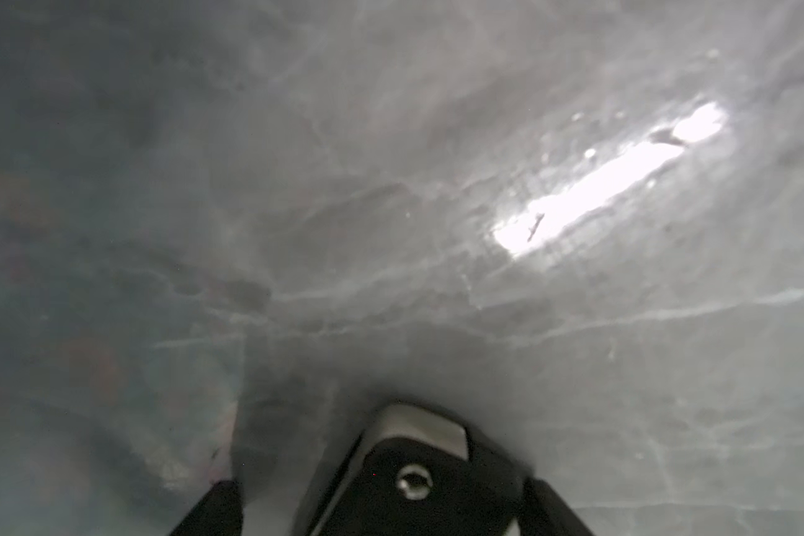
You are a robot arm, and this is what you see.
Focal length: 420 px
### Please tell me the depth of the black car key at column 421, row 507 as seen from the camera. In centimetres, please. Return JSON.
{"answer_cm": 7.7}

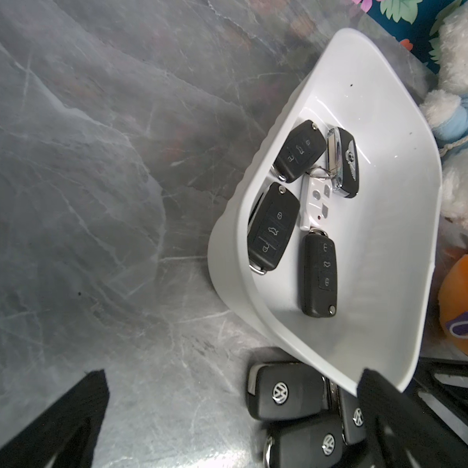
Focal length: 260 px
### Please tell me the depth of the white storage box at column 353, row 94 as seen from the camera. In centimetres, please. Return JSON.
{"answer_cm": 25.3}

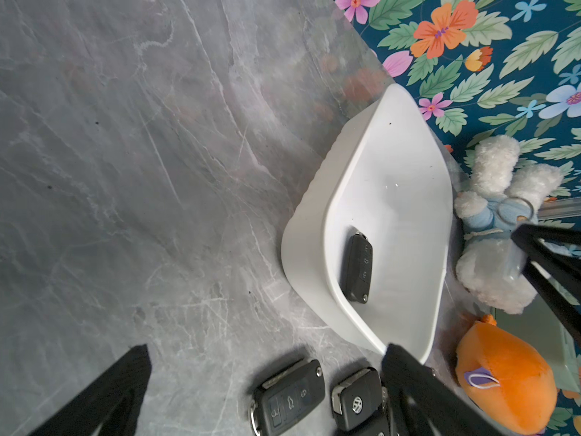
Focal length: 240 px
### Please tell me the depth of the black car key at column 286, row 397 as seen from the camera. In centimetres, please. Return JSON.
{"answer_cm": 17.8}

